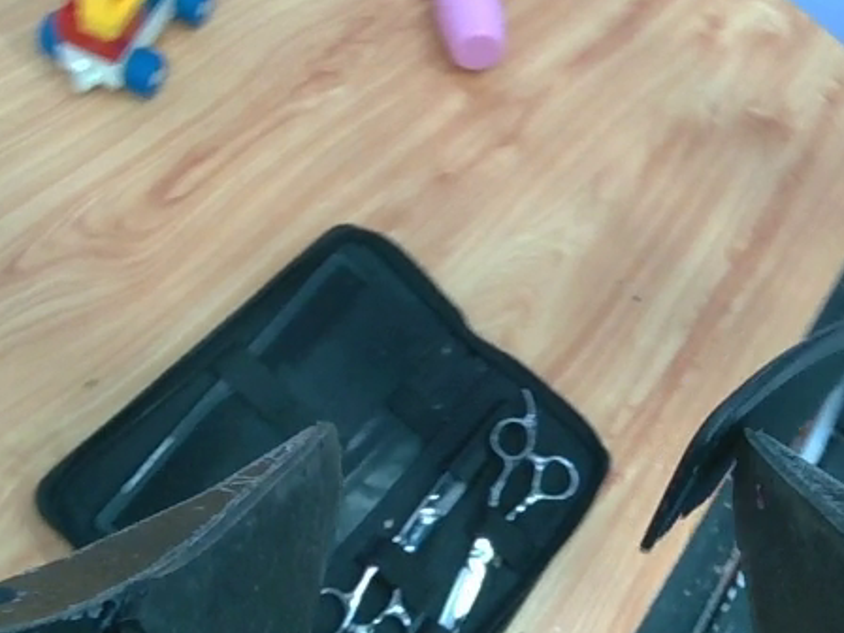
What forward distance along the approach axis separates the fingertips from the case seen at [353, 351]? 7.7 in
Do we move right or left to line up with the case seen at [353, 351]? Left
